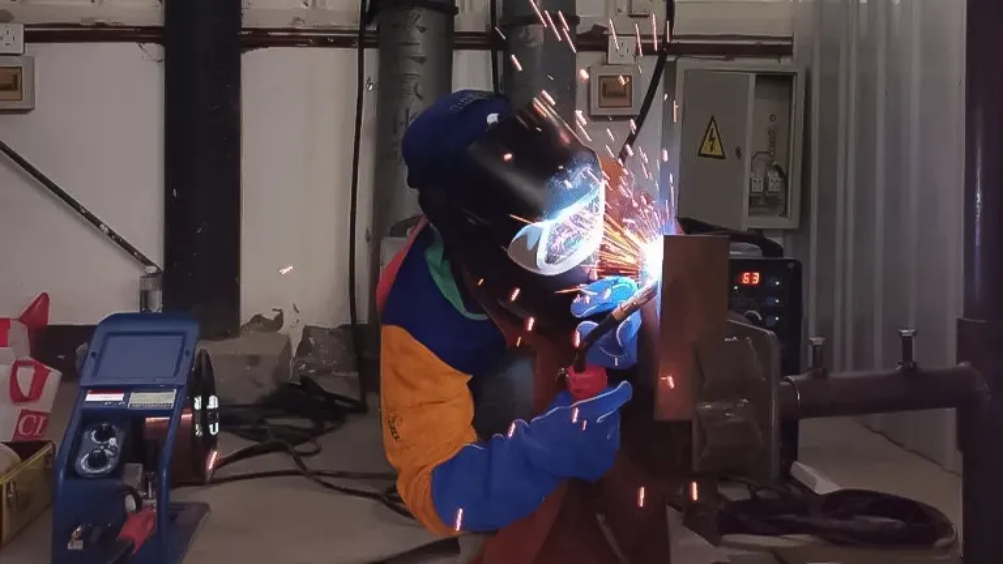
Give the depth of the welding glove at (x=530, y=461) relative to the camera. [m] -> 2.15
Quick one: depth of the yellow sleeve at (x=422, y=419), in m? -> 2.25
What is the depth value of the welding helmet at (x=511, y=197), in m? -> 2.10
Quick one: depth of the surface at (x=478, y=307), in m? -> 2.28
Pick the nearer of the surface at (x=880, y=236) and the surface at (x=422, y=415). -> surface at (x=422, y=415)
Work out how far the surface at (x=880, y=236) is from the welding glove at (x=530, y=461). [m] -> 1.53
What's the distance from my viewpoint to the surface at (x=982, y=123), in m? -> 2.05
